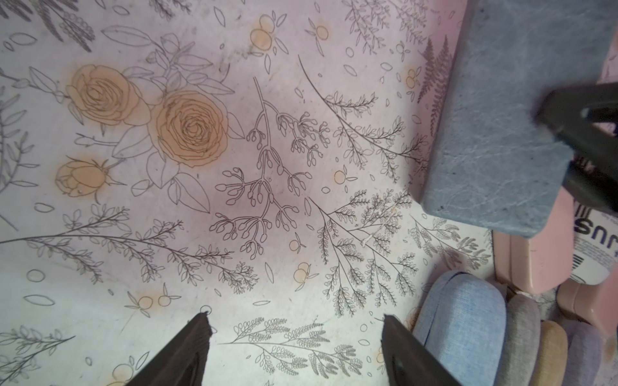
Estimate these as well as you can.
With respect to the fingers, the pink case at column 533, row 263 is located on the right.
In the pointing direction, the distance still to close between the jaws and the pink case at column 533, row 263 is 82 mm.
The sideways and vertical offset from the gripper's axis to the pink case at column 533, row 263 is 202 mm right and 44 mm down.
